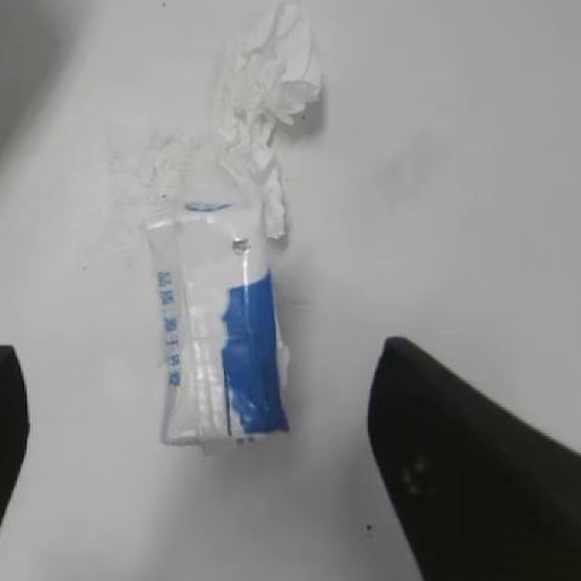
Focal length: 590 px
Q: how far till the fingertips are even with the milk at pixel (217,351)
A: Still 3.6 cm.
